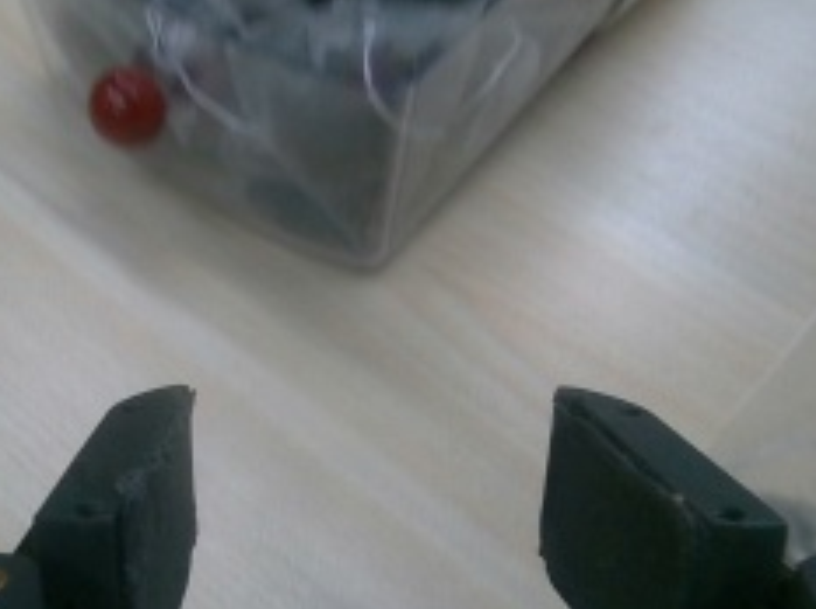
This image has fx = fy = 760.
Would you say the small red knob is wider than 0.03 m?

no

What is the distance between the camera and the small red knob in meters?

0.165

